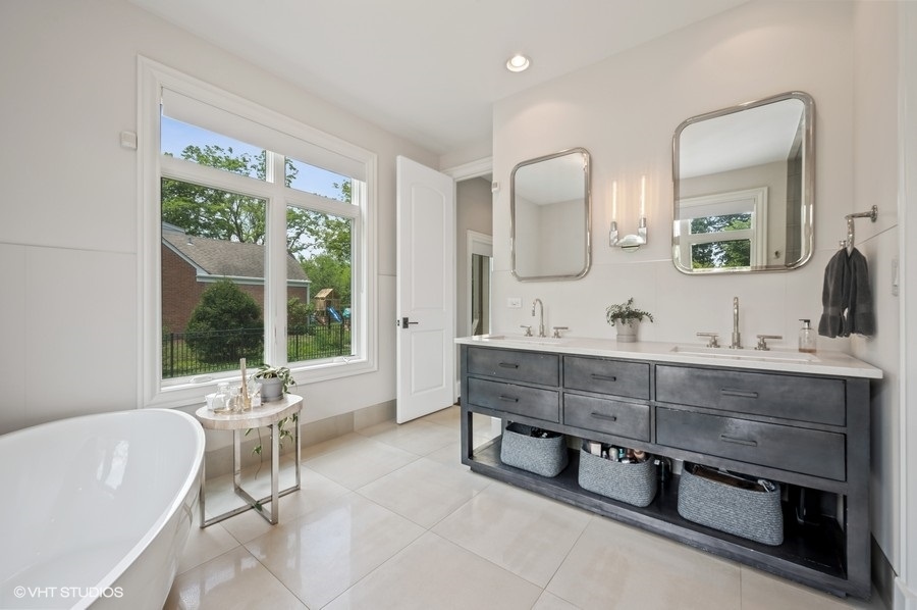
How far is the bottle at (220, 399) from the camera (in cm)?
182.0
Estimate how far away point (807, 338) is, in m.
1.770
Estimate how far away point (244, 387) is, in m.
1.861
